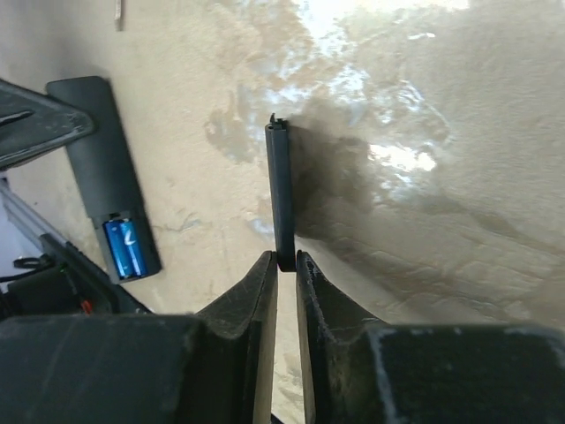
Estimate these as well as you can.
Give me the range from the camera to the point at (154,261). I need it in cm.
27.2 cm.
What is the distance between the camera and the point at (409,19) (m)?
0.108 m.
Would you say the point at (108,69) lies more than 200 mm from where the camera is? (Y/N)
Y.
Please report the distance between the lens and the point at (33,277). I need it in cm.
38.2 cm.
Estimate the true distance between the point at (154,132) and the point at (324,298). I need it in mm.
179 mm.
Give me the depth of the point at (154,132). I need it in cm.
22.3 cm.
